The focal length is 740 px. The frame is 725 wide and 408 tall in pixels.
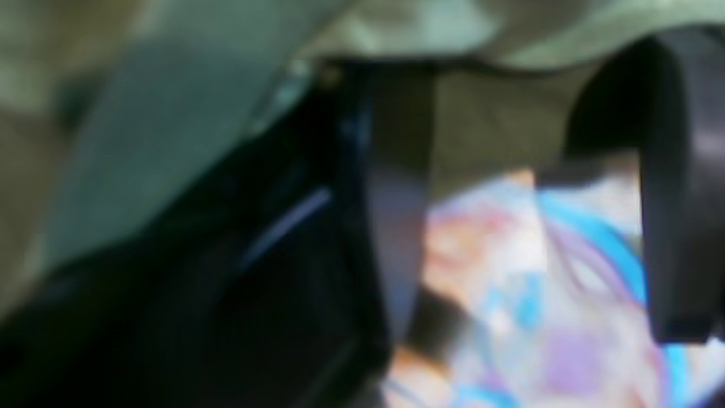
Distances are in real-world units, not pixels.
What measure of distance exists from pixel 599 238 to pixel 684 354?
32 millimetres

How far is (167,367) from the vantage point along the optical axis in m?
0.073

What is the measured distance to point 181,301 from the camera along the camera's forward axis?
0.245 feet

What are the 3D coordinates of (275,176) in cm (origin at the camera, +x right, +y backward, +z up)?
(-0.9, -9.0, 0.3)

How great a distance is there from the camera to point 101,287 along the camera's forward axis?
0.074 m

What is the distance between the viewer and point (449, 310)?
13.9cm

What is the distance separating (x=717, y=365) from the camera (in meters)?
0.146

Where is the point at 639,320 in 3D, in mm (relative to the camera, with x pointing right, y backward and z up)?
(55, -142, -24)

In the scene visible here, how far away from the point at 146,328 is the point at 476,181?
0.244 ft

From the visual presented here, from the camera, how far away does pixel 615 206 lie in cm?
13.7

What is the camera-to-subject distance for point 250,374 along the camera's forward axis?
0.085 m

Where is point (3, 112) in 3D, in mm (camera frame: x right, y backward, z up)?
(-47, -117, 13)

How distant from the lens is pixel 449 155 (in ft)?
0.396

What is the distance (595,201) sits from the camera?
13.7 cm
